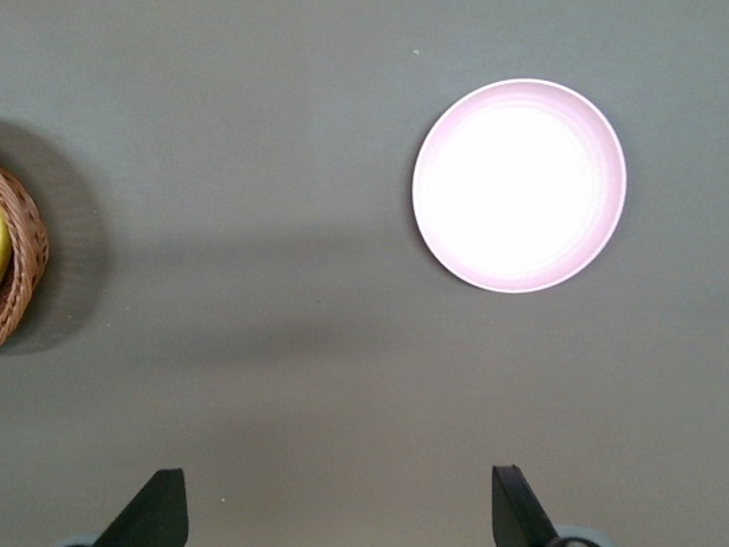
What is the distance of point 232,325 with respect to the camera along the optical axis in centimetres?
55.4

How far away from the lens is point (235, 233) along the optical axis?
1.754 ft

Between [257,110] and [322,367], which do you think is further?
[322,367]

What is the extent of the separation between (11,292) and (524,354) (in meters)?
0.51

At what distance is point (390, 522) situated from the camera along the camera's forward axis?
0.58m

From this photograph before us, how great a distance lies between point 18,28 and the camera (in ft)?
1.68

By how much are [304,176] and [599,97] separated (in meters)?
0.29

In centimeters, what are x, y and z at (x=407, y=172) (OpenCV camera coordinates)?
(4.2, -9.8, 51.0)

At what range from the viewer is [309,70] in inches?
19.65

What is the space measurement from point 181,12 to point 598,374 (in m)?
0.55

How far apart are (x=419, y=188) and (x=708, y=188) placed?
0.911ft

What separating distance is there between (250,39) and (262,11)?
0.03 meters

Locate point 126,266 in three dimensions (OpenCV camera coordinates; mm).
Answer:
(-250, -7, 550)

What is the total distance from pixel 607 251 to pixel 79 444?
61.5cm

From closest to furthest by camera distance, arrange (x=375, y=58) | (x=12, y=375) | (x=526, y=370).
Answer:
(x=375, y=58) → (x=526, y=370) → (x=12, y=375)

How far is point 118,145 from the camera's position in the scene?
527mm

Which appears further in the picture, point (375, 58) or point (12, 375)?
point (12, 375)

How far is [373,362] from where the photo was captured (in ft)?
1.80

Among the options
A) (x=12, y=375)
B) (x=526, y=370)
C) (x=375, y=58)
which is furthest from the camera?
(x=12, y=375)

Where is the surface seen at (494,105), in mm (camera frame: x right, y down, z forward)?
(121, -156, 483)

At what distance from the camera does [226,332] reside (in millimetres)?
556

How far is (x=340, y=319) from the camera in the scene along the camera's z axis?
54.3 centimetres

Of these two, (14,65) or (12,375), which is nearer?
(14,65)
